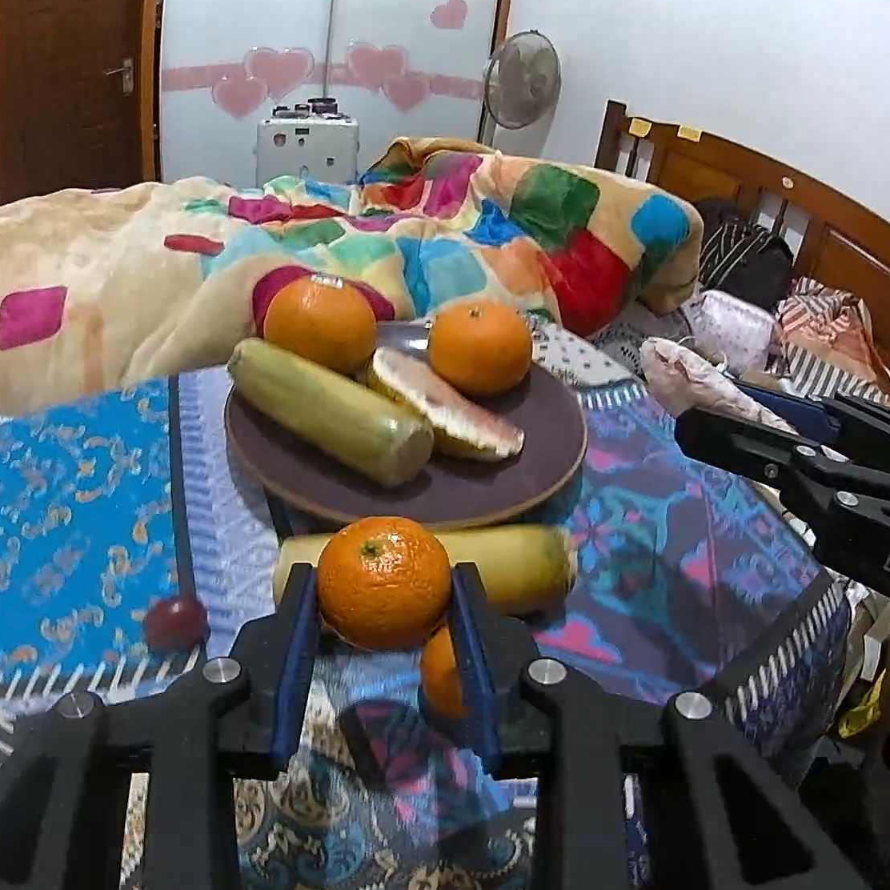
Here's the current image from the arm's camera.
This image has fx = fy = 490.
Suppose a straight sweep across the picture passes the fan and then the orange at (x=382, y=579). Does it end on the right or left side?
left

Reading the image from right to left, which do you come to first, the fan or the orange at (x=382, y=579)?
the fan

